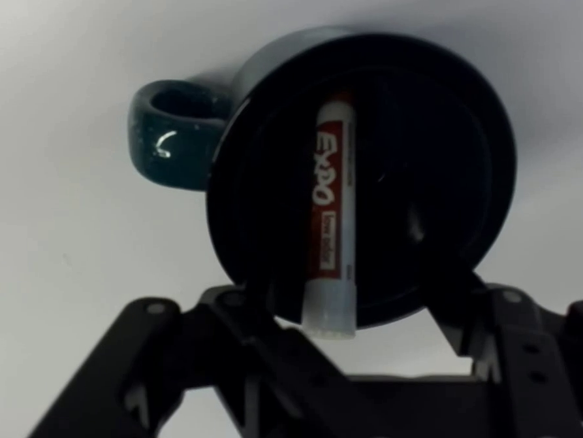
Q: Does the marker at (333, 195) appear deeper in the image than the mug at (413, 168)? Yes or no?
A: no
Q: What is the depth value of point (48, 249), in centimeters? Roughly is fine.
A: Somewhere near 25 cm.
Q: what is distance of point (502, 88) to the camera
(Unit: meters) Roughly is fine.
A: Point (502, 88) sits about 0.24 m away.
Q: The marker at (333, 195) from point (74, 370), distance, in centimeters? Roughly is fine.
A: ~21 cm
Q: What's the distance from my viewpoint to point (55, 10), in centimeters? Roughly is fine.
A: Estimated at 20 cm.
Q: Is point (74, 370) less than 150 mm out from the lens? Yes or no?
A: no
